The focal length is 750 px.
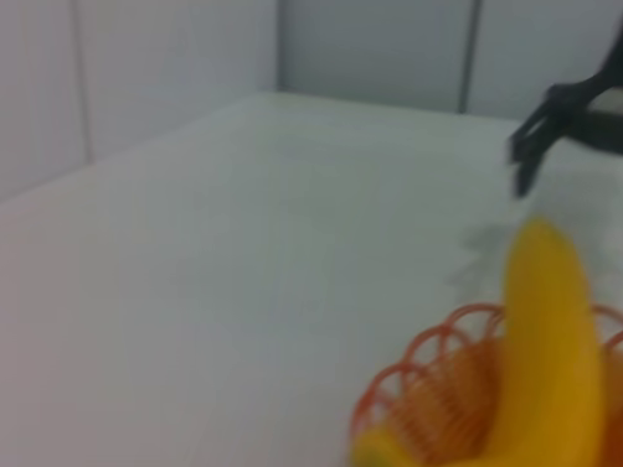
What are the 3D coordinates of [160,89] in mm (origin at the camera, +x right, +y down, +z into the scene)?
(-152, -145, 767)

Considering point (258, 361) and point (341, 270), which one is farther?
point (341, 270)

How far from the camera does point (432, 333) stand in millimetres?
414

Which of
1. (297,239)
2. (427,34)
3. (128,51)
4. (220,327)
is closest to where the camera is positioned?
(220,327)

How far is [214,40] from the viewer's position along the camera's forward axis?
837mm

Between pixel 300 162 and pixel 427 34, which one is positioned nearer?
pixel 300 162

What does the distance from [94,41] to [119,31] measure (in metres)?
0.03

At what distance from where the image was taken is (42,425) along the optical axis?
356 millimetres

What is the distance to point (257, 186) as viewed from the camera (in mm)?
650

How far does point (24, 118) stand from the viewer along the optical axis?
61.0cm

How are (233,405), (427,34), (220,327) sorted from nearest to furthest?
1. (233,405)
2. (220,327)
3. (427,34)

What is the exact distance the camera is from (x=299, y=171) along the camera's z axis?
690 millimetres

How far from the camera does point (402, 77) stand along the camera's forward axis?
930 millimetres

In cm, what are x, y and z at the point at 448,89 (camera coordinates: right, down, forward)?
(16.6, -17.4, 91.1)

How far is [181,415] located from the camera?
1.188 feet

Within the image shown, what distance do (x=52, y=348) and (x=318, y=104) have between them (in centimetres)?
57.4

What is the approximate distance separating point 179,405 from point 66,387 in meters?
0.06

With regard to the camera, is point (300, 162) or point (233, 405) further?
point (300, 162)

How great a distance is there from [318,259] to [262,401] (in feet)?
0.54

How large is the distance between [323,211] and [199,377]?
23.9cm

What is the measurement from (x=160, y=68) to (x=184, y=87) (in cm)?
4.8

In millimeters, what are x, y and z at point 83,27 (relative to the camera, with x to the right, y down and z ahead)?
(-193, -175, 649)

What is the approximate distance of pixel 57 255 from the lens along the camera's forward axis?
522 millimetres
